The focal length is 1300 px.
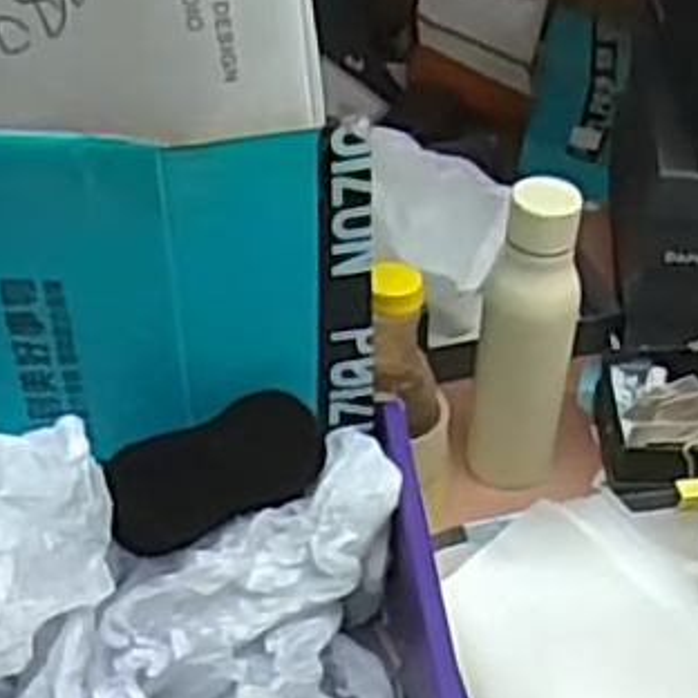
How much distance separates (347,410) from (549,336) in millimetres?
176

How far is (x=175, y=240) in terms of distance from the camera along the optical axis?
70.3 centimetres

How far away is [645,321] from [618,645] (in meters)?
0.375

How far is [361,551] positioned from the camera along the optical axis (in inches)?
28.96

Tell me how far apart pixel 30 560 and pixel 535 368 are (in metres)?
0.398

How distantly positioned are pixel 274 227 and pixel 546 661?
29.4 centimetres

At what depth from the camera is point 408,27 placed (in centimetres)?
267.1

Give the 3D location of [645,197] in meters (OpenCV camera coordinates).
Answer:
(0.228, -0.116, 1.000)

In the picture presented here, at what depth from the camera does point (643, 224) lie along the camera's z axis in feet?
3.289

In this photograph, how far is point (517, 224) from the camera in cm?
85.9

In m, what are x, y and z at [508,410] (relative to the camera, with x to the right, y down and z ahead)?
(0.116, 0.045, 0.936)

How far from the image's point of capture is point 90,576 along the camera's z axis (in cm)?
68.8

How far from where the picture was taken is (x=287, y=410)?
0.771 m

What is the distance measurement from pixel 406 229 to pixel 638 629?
1.259 ft

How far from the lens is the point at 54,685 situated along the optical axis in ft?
2.179

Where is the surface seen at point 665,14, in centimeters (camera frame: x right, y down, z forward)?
(26.2, -27.4, 108.8)

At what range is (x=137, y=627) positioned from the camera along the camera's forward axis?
2.239ft

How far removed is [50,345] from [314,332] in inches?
5.72
